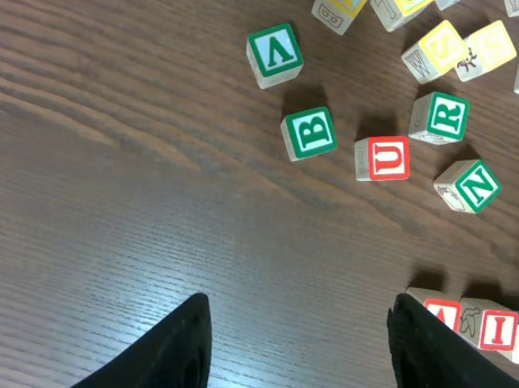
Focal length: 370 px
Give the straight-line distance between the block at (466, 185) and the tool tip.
21.2 cm.
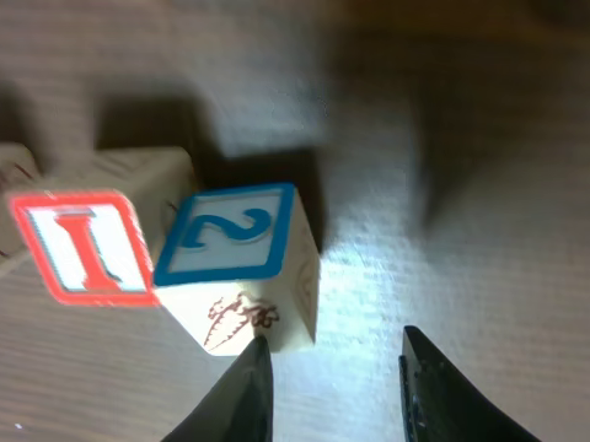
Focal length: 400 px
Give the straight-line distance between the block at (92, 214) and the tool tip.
6.2 cm.
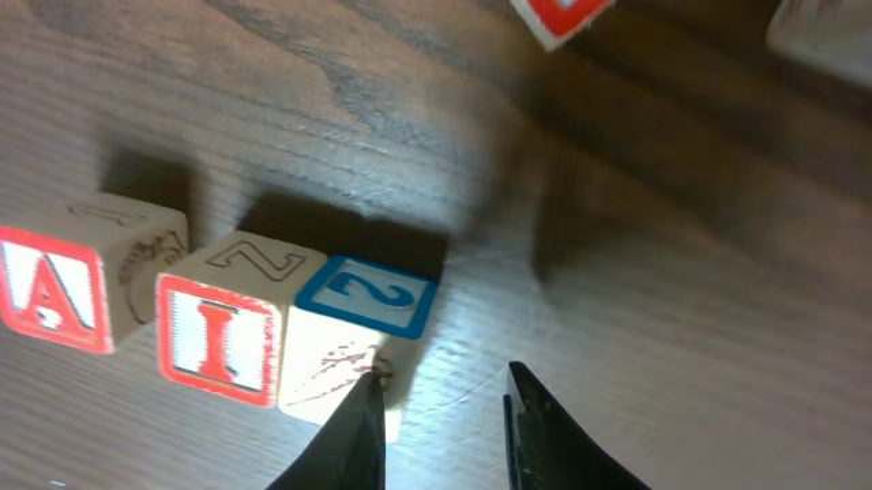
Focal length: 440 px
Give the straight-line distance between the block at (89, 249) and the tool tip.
8.4 cm.
